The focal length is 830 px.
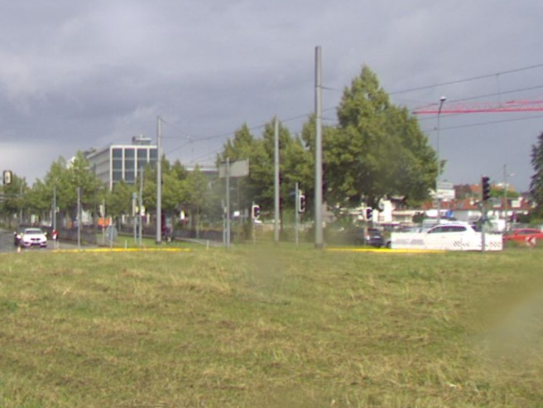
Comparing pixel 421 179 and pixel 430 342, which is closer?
pixel 430 342

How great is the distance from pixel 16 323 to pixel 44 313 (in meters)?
1.09

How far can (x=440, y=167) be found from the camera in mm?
72893

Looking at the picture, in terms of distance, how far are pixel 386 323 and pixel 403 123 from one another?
65.2m

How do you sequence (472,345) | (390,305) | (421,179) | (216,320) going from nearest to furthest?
(472,345), (216,320), (390,305), (421,179)

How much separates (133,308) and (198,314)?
129cm

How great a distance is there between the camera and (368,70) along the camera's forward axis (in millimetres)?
75501

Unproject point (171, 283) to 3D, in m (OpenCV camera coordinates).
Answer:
(-1.70, 1.32, 14.26)

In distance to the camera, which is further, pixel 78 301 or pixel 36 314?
pixel 78 301

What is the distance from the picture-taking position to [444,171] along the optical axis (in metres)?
72.3

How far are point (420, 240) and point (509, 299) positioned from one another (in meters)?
41.5

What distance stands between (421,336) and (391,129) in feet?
217

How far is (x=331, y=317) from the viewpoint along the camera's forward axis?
978 centimetres

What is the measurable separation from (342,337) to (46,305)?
14.9 feet

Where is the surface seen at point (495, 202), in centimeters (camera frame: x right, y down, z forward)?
(980, -7, 4163)

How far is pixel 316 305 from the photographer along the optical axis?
1098 centimetres

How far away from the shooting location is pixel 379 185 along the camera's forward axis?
2828 inches

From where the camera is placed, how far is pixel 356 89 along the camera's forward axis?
7501cm

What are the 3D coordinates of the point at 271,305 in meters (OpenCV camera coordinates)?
(-0.02, 1.25, 10.85)

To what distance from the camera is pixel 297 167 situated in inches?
3276

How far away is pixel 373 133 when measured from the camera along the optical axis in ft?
235

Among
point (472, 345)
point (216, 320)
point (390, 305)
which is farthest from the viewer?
point (390, 305)

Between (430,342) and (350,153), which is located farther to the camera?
(350,153)
